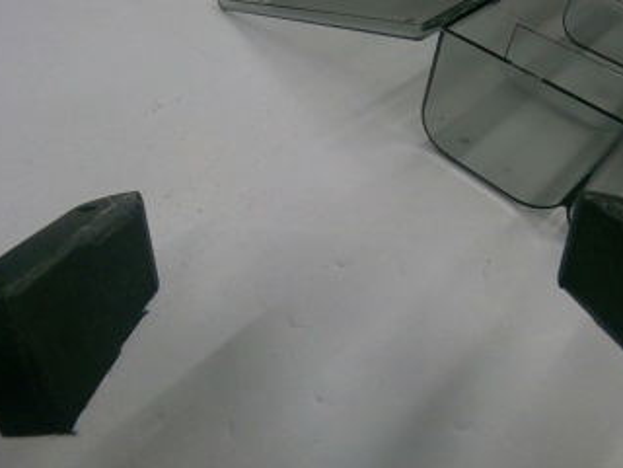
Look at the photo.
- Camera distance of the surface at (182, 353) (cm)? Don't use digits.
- twelve centimetres
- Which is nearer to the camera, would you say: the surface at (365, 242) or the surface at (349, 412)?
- the surface at (349, 412)
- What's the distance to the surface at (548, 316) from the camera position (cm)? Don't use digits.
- twelve centimetres
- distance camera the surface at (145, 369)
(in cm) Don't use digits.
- eleven centimetres
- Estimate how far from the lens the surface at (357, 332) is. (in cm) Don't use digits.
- twelve centimetres
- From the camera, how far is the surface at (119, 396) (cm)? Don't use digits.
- eleven centimetres
